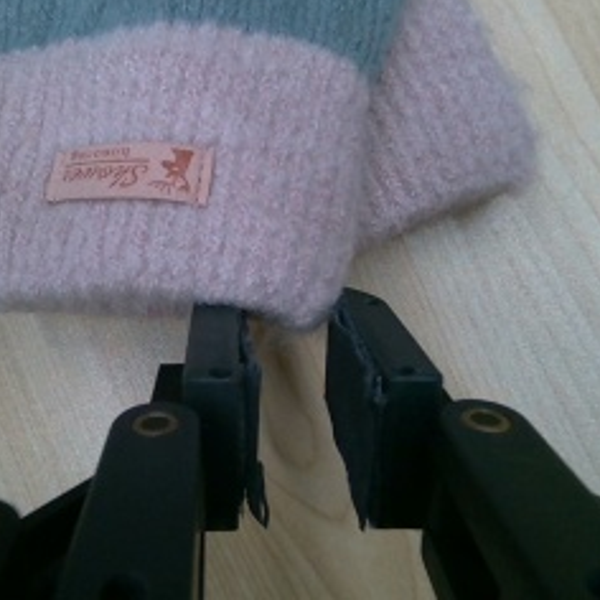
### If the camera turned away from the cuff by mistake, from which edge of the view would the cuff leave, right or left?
left

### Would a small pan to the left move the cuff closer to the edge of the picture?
no

